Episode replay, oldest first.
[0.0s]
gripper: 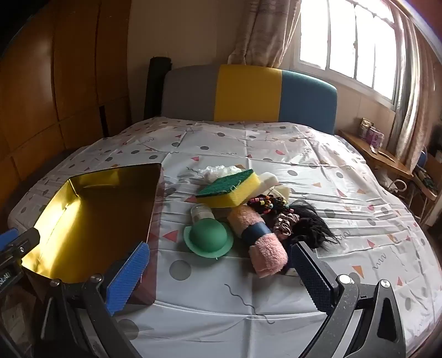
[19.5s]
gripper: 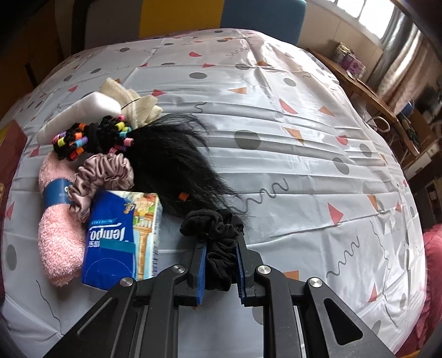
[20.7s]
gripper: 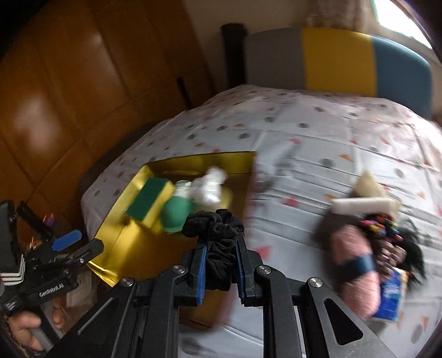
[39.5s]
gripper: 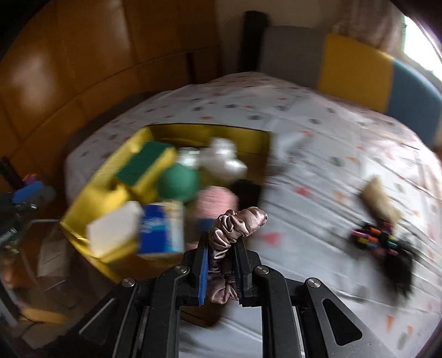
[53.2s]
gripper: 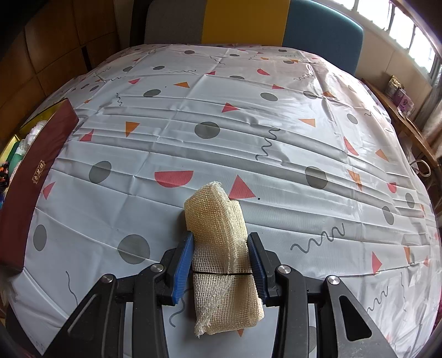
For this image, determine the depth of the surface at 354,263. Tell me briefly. 12.0 cm, roughly.
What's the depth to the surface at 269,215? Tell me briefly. About 14.4 cm.
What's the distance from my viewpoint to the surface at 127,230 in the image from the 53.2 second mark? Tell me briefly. 12.8 cm from the camera.
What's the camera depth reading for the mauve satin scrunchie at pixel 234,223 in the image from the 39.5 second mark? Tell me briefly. It's 10.4 cm away.
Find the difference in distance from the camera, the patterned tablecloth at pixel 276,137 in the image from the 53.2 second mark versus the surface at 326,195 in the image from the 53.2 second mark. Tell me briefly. It's 3.7 cm farther away.
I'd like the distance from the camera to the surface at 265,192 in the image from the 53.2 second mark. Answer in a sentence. The camera is 15.5 cm from the surface at 265,192 in the image from the 53.2 second mark.
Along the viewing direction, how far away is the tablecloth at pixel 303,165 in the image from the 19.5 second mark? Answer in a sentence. The tablecloth at pixel 303,165 in the image from the 19.5 second mark sits about 17.7 cm away.
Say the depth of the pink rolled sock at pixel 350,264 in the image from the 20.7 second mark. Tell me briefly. Depth: 14.4 cm.
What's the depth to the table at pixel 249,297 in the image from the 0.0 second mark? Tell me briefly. Estimated at 18.7 cm.
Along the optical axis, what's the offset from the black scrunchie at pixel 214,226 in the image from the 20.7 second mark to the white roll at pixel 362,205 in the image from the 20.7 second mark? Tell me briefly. About 5.5 cm further away.
